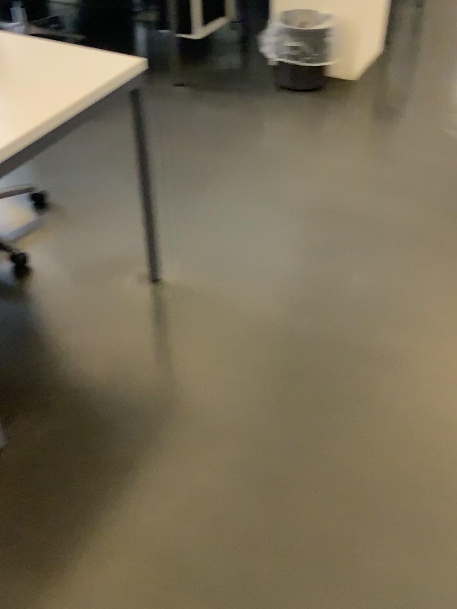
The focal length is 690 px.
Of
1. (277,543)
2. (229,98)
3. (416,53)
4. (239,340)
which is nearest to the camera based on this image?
(277,543)

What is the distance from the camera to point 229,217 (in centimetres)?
257

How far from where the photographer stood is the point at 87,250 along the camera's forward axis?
2.42 m

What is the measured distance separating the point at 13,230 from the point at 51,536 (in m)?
1.26

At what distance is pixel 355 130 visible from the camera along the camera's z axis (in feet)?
10.2

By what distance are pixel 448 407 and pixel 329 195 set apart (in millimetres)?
1117

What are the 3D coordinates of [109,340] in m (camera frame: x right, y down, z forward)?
(-0.35, 0.11, 2.06)

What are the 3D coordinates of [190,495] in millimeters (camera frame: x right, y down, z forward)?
(-90, 453, 1651)

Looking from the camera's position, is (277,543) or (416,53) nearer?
(277,543)

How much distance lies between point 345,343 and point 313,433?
36cm

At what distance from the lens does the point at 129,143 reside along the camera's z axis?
9.99ft

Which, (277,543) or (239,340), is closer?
(277,543)

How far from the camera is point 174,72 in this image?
3652mm

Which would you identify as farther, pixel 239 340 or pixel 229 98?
pixel 229 98

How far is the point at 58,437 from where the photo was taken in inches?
70.2

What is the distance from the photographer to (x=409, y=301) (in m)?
2.20

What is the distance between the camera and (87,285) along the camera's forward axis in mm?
2264

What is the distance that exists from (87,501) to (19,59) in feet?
3.83

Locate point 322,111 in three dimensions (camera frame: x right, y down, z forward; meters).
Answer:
(0.45, -0.93, 3.27)

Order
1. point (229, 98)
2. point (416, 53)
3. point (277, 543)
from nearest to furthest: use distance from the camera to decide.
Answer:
point (277, 543) < point (229, 98) < point (416, 53)

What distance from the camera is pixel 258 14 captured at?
4027 millimetres

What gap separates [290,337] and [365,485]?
55 cm

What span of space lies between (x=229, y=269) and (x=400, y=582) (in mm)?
1169
